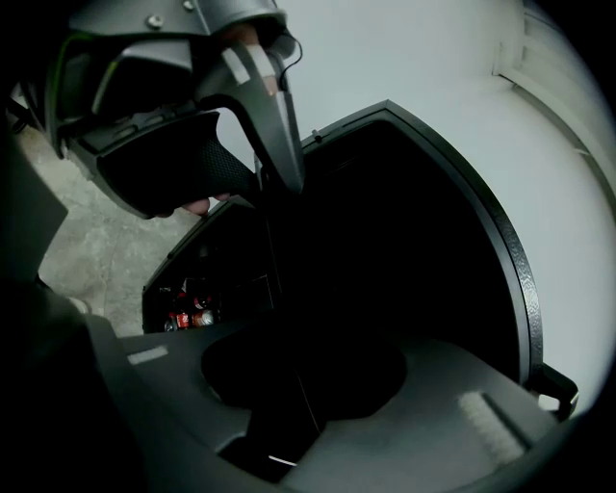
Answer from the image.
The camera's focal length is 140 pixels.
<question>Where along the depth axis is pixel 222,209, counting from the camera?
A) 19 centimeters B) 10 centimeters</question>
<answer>A) 19 centimeters</answer>
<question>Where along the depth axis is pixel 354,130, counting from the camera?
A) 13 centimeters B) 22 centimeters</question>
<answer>A) 13 centimeters</answer>
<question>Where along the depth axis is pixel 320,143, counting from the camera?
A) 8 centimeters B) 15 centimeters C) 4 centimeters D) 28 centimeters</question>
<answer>B) 15 centimeters</answer>
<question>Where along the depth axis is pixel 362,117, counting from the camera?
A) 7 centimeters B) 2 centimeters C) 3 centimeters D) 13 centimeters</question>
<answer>D) 13 centimeters</answer>
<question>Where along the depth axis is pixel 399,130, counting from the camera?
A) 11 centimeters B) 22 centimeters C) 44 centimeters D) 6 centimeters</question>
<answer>A) 11 centimeters</answer>
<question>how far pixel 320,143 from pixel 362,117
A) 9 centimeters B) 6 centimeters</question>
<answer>B) 6 centimeters</answer>
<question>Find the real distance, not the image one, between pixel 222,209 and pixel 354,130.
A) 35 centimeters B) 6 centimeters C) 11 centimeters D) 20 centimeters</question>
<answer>D) 20 centimeters</answer>
